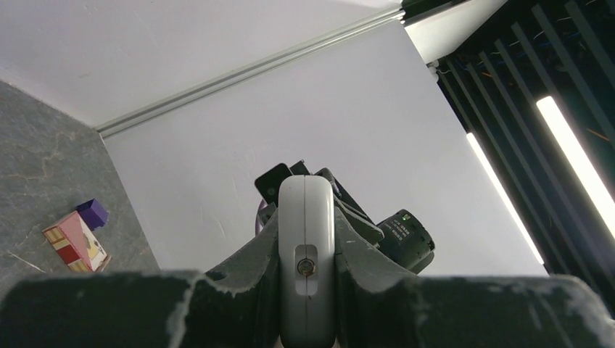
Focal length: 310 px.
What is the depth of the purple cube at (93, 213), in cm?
51.3
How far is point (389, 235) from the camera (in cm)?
32.5
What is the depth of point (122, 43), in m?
0.593
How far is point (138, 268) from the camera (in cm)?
64.9
